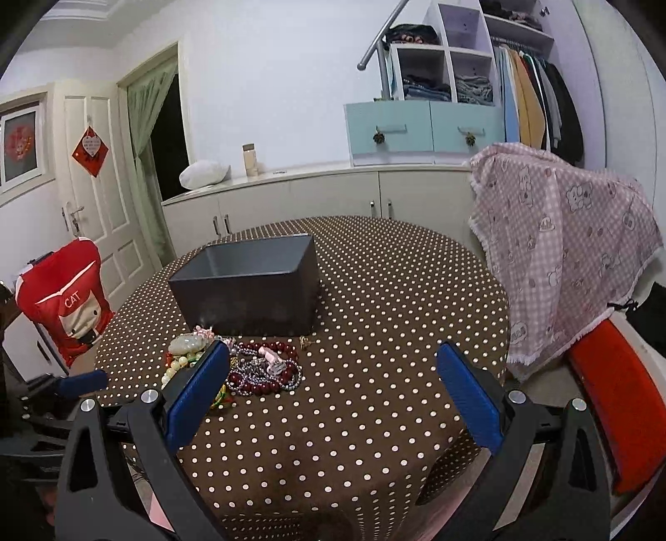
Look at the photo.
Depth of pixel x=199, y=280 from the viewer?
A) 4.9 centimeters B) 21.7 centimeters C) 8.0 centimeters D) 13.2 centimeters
B)
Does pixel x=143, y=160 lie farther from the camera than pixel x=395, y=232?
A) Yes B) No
A)
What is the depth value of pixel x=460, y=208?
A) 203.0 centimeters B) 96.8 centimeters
B)
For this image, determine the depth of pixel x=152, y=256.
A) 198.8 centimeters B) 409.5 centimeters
A)
